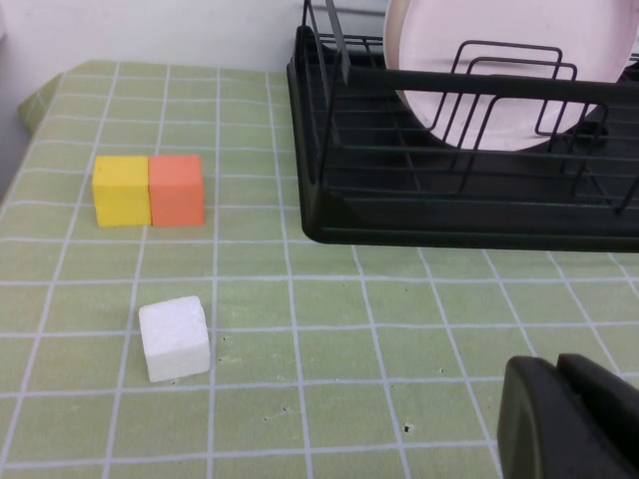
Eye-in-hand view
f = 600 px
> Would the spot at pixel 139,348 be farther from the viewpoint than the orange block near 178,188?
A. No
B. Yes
A
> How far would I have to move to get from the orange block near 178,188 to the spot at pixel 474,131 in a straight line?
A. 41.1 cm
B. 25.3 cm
B
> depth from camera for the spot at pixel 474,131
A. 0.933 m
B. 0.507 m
B
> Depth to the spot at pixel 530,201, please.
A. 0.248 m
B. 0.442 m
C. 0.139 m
B
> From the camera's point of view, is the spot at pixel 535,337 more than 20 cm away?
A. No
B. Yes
B
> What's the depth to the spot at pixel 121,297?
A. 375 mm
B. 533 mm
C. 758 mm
A
